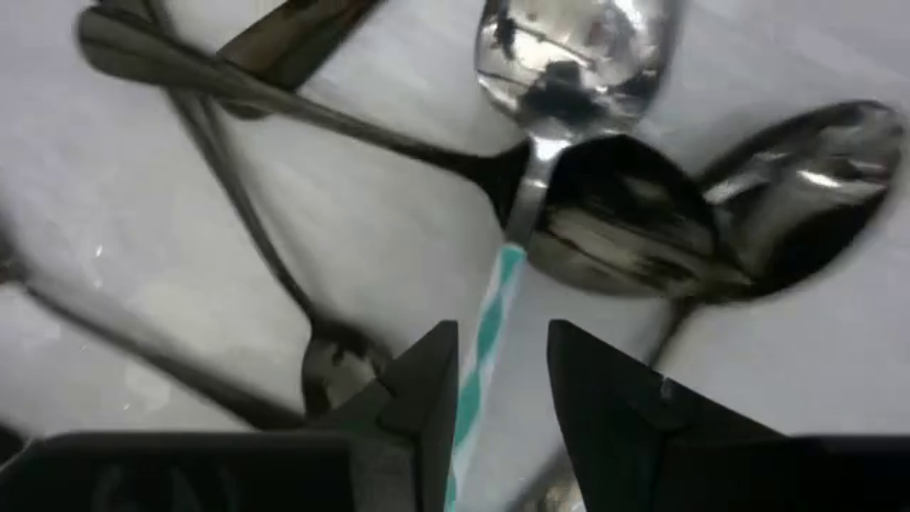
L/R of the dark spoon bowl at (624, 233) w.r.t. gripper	right
